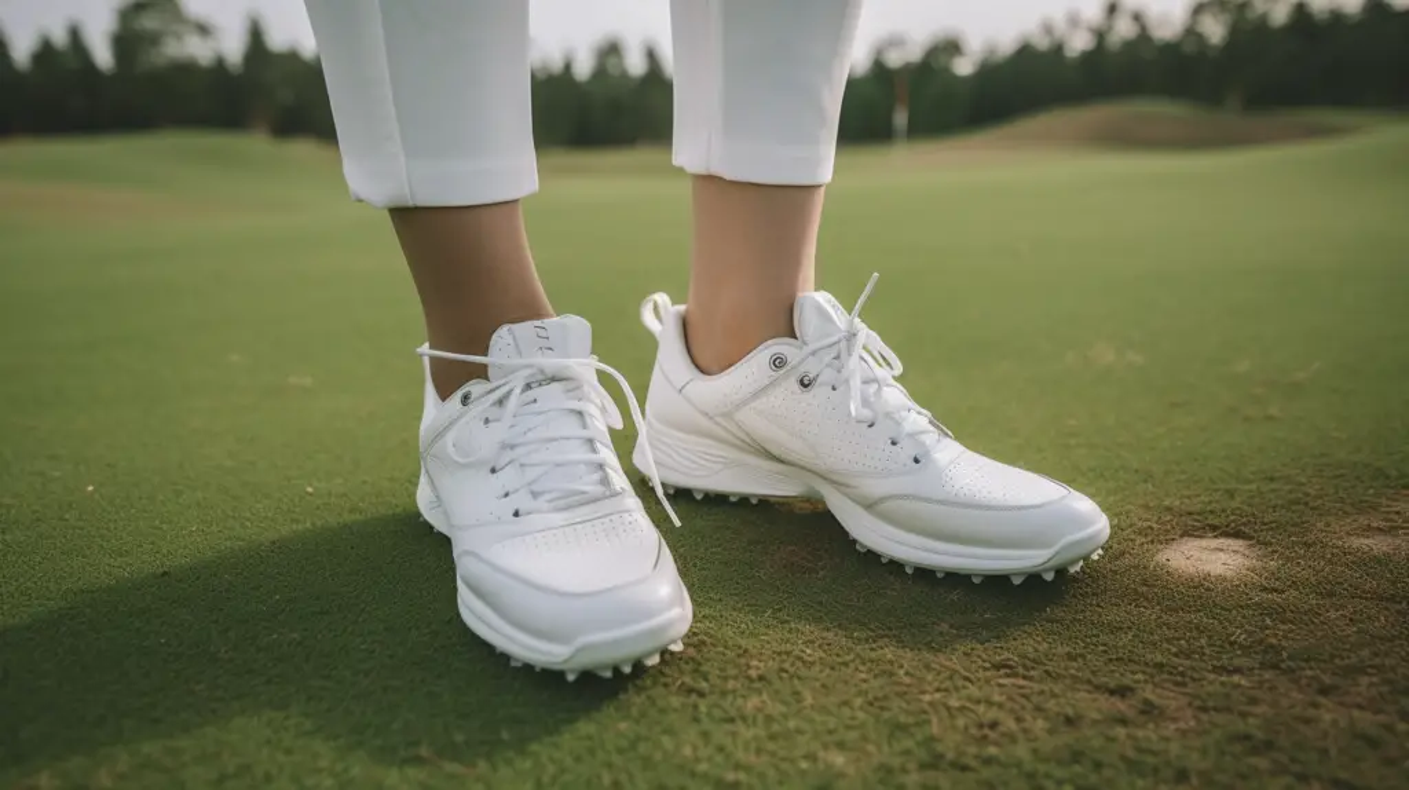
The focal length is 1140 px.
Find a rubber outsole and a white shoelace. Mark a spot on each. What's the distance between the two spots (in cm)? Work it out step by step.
Rubber outsole: pixel (1017, 575), depth ~ 57.3 cm
White shoelace: pixel (541, 435), depth ~ 57.7 cm
Offset across the image ~ 25.0 cm
Depth offset = 57.7 - 57.3 = 0.4 cm
Total distance = sqrt(offset across the image**2 + depth offset**2) = sqrt(25.0**2 + 0.4**2) = 25.0 cm
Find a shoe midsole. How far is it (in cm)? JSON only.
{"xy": [842, 507], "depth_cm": 63.6}
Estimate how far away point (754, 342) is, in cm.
66.0
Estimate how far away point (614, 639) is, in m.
0.490
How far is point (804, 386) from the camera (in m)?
0.640
